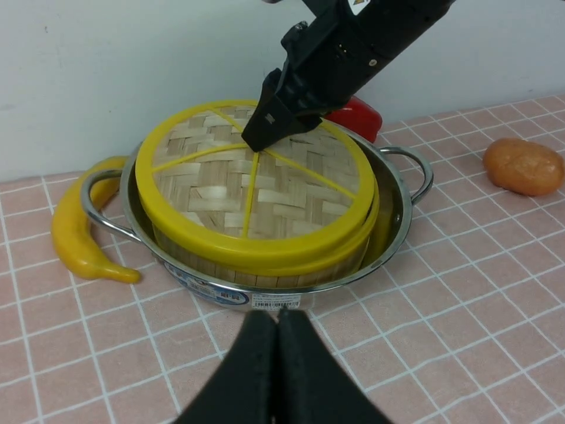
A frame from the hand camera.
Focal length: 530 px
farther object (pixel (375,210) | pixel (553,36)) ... Pixel (553,36)
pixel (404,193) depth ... 0.53 m
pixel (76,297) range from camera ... 0.47 m
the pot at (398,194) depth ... 0.53 m
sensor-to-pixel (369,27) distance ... 0.34 m
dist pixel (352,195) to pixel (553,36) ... 0.53 m
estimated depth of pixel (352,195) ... 0.48 m
